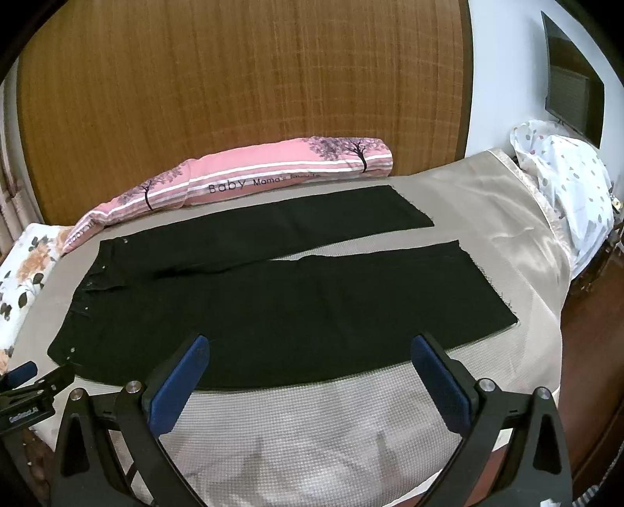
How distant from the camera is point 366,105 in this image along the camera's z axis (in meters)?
0.600

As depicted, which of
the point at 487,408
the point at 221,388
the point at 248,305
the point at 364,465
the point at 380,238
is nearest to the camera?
the point at 487,408

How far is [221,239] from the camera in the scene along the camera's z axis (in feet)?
1.439

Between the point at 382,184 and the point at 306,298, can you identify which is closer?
the point at 306,298

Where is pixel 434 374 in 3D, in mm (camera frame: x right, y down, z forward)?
(53, 46, 85)

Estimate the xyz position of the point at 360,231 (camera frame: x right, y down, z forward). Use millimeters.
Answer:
(93, -63, 429)

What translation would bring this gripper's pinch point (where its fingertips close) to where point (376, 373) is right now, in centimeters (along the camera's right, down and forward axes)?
(7.1, 7.9, 10.5)

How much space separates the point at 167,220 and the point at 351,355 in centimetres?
54.0

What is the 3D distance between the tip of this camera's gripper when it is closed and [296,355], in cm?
14.6

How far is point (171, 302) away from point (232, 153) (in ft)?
1.402

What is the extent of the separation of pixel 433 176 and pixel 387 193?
251 mm

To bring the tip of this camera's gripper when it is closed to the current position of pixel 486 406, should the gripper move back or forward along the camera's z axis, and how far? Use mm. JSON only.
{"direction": "back", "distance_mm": 77}

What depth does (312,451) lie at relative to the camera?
0.177 meters

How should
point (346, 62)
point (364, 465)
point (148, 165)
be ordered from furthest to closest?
point (148, 165), point (346, 62), point (364, 465)

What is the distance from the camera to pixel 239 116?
0.596 meters

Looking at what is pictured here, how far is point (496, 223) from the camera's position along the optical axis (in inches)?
17.49

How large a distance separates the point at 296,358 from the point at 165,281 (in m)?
0.263

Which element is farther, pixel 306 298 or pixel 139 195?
pixel 139 195

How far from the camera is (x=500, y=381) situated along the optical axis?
19.6 centimetres

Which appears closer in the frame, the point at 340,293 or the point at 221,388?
the point at 221,388

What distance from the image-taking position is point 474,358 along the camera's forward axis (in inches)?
8.89

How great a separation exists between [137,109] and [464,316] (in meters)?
0.981

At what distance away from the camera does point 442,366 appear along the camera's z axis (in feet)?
0.262

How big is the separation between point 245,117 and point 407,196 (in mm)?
510

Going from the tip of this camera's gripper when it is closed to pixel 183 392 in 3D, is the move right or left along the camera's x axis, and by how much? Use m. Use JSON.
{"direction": "left", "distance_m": 0.053}

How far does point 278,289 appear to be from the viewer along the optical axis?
0.335 metres

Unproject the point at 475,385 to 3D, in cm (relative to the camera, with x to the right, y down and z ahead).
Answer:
(6.1, 4.4, 6.5)
